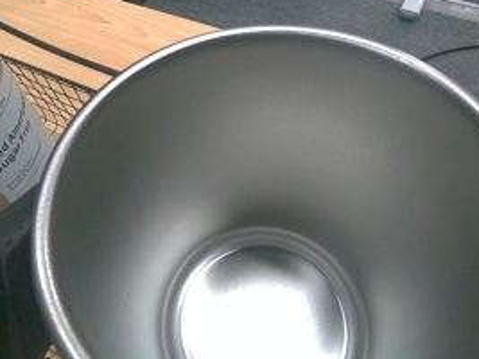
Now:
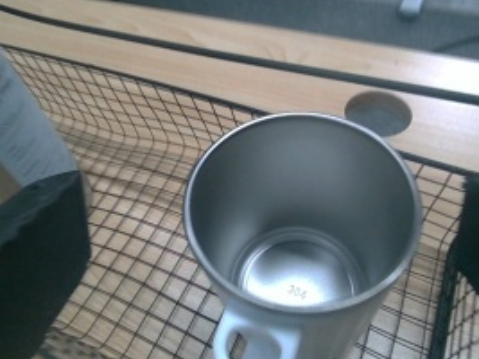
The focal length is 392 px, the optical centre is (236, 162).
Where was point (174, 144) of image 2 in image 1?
hidden
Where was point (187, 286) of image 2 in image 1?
hidden
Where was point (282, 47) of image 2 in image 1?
hidden
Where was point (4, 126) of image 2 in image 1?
[24, 172]
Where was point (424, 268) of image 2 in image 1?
hidden
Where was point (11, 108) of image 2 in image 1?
[31, 152]
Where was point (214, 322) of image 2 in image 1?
out of view
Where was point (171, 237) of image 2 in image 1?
hidden
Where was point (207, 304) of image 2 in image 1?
hidden
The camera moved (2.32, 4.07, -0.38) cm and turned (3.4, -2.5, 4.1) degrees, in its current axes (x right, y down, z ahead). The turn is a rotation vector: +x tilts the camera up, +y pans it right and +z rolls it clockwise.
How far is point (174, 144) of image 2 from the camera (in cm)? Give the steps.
Same point in image 1: hidden, so can't triangulate
Depth: about 30.8 cm
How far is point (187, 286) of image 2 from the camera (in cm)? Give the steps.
Same point in image 1: hidden, so can't triangulate
Depth: about 23.6 cm
